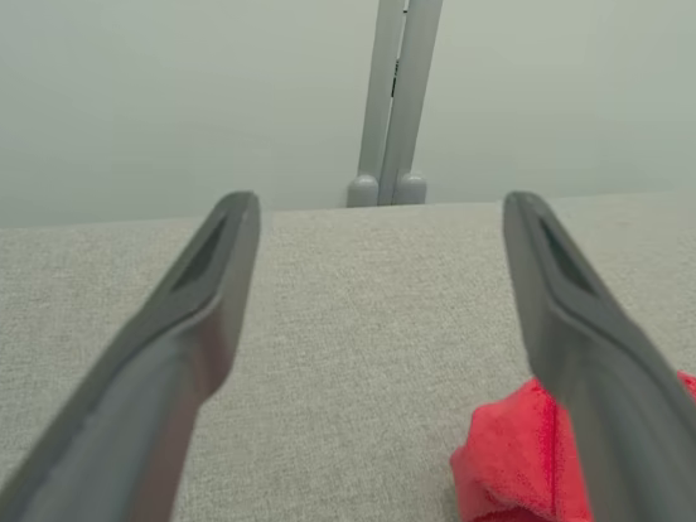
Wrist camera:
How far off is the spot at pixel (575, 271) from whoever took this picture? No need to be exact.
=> approx. 0.09 m
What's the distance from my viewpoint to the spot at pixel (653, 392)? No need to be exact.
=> approx. 0.07 m
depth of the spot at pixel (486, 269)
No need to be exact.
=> approx. 0.40 m
